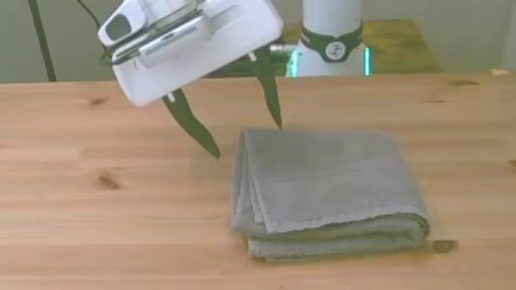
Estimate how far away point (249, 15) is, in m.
0.692
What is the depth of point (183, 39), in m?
0.713
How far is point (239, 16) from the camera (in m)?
0.694
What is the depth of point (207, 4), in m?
0.692
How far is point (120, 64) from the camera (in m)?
0.726
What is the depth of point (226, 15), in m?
0.697
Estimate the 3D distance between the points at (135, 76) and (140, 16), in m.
0.079
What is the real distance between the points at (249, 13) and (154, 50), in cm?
11.8
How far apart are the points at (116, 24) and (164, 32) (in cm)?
5.4
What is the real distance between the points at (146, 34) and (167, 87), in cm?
6.8
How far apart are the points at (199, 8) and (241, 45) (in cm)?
6.1
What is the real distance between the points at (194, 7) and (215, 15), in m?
0.024
